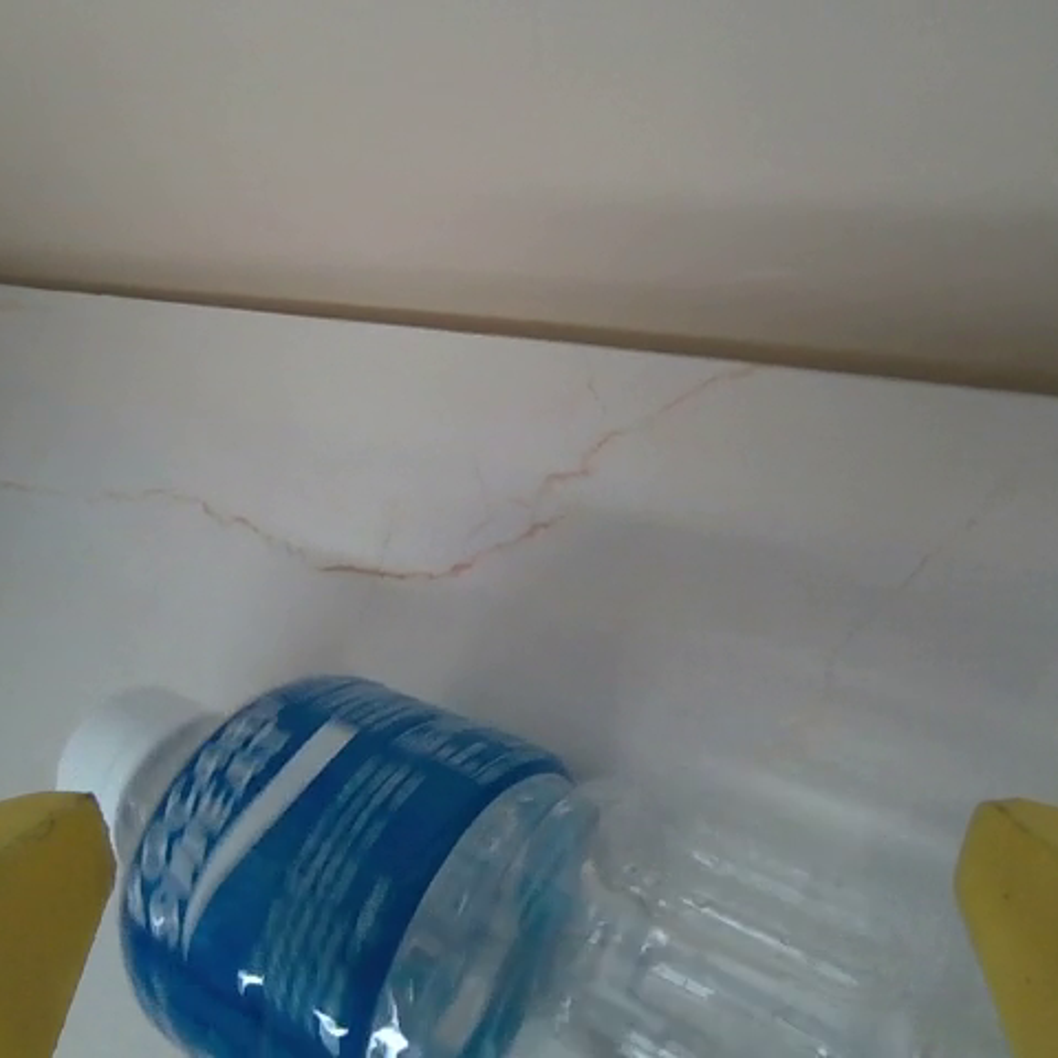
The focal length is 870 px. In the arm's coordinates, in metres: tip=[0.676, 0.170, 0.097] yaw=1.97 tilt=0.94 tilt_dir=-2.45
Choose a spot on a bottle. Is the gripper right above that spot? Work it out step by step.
Bottle: at (371, 876)
Going straight down, the gripper lands at: (674, 870)
Error right in the picture ≈ -0.026 m
Error up in the picture ≈ -0.003 m
Picture right, in the arm's axes = (cos(yaw), sin(yaw)) = (cos(1.97), sin(1.97)) = (-0.389, 0.921)
Picture up, in the arm's axes = (-sin(yaw), cos(yaw)) = (-0.921, -0.389)
Move = error right × picture right + error up × picture up = -0.026 × (-0.389, 0.921) + (-0.003) × (-0.921, -0.389) = (0.013, -0.023) m
New position = tip + move = (0.676, 0.170) + (0.013, -0.023) = (0.689, 0.147) m
Length of the move = √(0.013² + (-0.023)²) = 0.026 m
Lined up (within 0.02 m)? 0.026 ≥ 0.02, so no
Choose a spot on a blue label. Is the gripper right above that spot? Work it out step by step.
Blue label: at (296, 843)
Going straight down, the gripper lands at: (674, 870)
Error right in the picture ≈ -0.038 m
Error up in the picture ≈ 0.001 m
Picture right, in the arm's axes = (cos(yaw), sin(yaw)) = (cos(1.97), sin(1.97)) = (-0.389, 0.921)
Picture up, in the arm's axes = (-sin(yaw), cos(yaw)) = (-0.921, -0.389)
Move = error right × picture right + error up × picture up = -0.038 × (-0.389, 0.921) + 0.001 × (-0.921, -0.389) = (0.014, -0.035) m
New position = tip + move = (0.676, 0.170) + (0.014, -0.035) = (0.690, 0.135) m
Length of the move = √(0.014² + (-0.035)²) = 0.038 m
Lined up (within 0.02 m)? 0.038 ≥ 0.02, so no
